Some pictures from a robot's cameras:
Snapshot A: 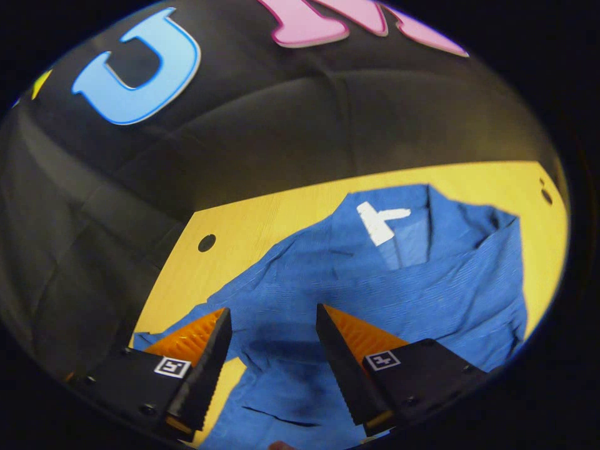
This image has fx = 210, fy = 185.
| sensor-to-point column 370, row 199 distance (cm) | 33.8 |
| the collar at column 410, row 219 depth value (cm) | 28.4 |
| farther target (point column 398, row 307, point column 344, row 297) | point column 344, row 297 |
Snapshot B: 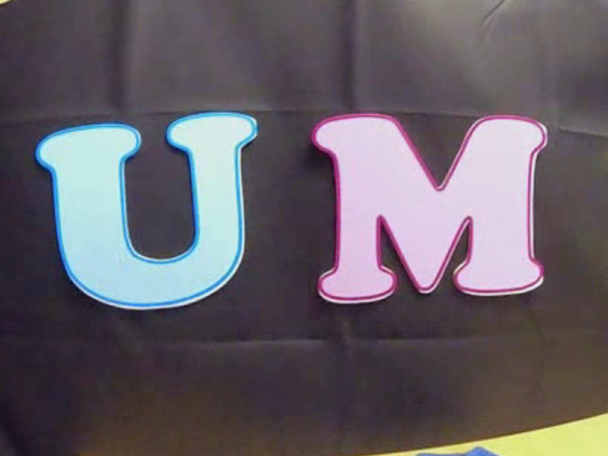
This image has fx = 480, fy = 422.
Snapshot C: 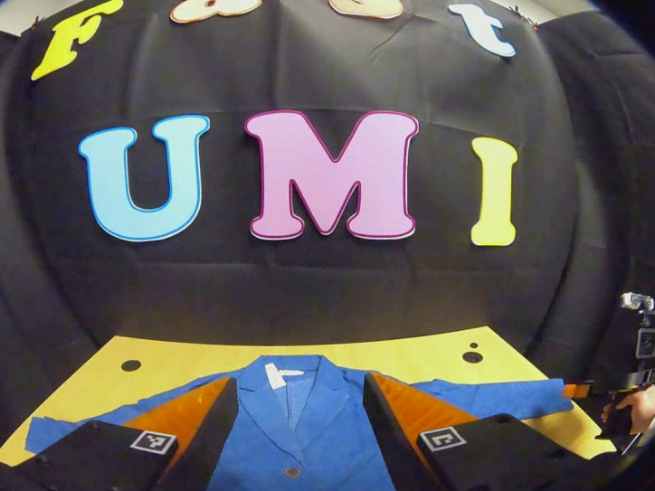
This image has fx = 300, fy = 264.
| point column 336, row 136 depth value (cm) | 56.5 |
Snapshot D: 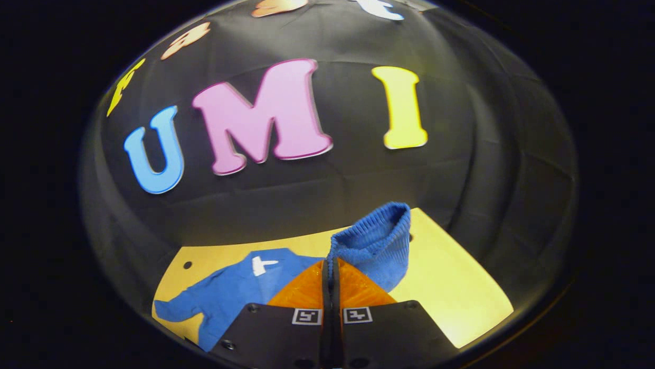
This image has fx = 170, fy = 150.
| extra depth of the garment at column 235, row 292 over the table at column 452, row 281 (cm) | 6.9 |
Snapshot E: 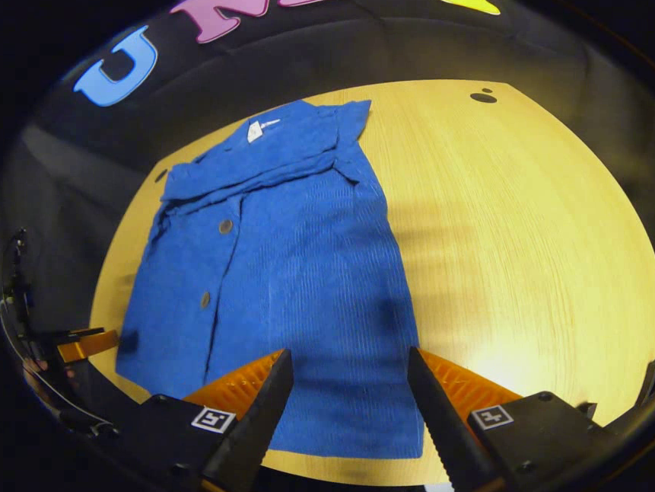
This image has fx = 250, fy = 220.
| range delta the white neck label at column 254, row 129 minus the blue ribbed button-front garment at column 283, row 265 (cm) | 23.5 |
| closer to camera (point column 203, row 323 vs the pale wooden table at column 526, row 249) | pale wooden table at column 526, row 249 |
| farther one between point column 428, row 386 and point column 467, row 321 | point column 467, row 321 |
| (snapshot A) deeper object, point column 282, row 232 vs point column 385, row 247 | point column 282, row 232 |
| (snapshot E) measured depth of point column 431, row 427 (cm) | 7.7 |
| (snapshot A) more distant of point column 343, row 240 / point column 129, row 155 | point column 129, row 155 |
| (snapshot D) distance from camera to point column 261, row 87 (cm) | 35.9 |
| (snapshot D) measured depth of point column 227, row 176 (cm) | 45.1 |
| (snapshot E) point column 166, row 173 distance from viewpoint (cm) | 58.5 |
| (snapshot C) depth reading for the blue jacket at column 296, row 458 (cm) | 34.7 |
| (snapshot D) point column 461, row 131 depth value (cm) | 50.3 |
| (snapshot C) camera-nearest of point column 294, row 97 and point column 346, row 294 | point column 294, row 97 |
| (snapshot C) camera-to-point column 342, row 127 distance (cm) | 55.9 |
